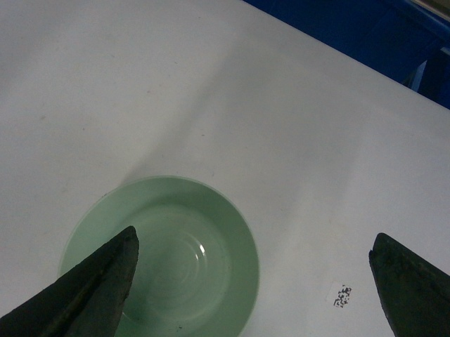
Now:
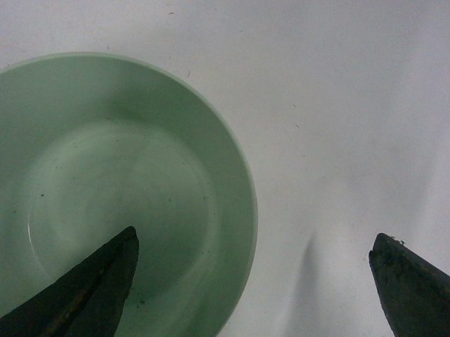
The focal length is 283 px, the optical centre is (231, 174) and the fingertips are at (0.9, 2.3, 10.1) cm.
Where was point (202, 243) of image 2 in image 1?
[220, 289]
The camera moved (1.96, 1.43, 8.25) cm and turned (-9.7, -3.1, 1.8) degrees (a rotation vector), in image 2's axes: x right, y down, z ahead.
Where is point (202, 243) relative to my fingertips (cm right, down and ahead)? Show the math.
In image 1: (220, 289)
Lens distortion: small
Without the rotation = (220, 289) rotated by (9.7, 3.1, -1.8) degrees = (238, 236)
Shift in x = 238 - 202 = 36 px
Pixels from centre = 238 - 231 = 7 px
Depth = (focal length * move right - pixels from centre * move ahead) / shift = (283 * 1.96 - 7 * 8.25) / 36 = (554.68 - 57.75) / 36 = 496.93 / 36 = 13.8 cm
Right of the camera = (x - centre x) * depth / focal length = (202 - 231) * 13.8 / 283 = -1.4 cm
Down from the camera = (y - centre y) * depth / focal length = (243 - 174) * 13.8 / 283 = 3.4 cm
Offset = (right, down, depth) - fingertips = (-1.4, 3.4, 13.8) - (0.9, 2.3, 10.1) = (-2.3, 1.1, 3.7) cm
Between the fingers? no
